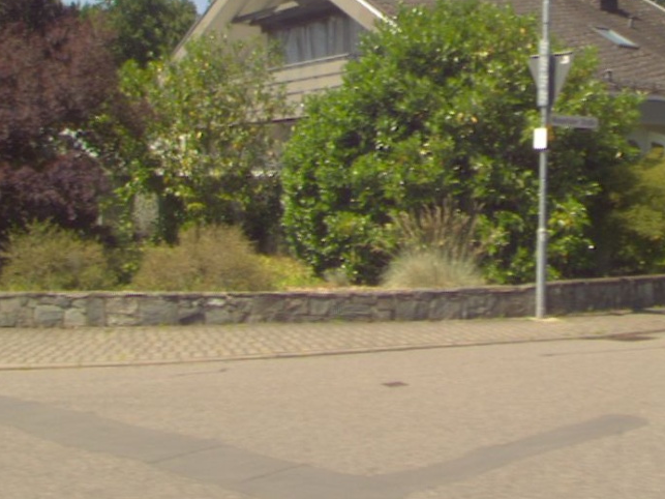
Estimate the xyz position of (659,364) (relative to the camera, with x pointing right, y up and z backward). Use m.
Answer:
(3.08, -1.04, -9.46)

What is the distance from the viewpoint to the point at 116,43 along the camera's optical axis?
57.2 feet

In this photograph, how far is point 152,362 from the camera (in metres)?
10.6

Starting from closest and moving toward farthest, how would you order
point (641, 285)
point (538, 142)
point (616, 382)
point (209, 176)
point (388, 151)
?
point (616, 382), point (641, 285), point (538, 142), point (388, 151), point (209, 176)

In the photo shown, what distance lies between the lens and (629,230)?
15.4m

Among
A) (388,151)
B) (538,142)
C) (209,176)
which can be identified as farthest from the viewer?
(209,176)

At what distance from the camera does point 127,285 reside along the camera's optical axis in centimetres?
1522

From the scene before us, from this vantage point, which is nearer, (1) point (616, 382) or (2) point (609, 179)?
(1) point (616, 382)

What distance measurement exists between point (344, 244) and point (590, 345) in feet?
20.2

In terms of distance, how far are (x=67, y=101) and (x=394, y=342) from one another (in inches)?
280

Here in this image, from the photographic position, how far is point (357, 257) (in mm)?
16047

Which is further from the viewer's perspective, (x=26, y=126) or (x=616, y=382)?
(x=26, y=126)

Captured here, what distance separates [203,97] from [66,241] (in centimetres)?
754

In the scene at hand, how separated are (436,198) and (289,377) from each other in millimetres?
6674

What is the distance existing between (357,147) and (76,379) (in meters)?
8.38

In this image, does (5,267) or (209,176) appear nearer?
(5,267)

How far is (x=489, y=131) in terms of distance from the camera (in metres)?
17.2

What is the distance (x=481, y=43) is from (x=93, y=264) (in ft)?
22.8

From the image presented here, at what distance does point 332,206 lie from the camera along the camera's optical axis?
54.4ft

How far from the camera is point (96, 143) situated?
17.5 meters

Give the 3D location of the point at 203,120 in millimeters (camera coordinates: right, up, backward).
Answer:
(-2593, 2508, -20620)

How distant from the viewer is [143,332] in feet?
39.4

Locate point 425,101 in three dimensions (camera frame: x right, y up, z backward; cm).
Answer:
(147, 223, -1579)
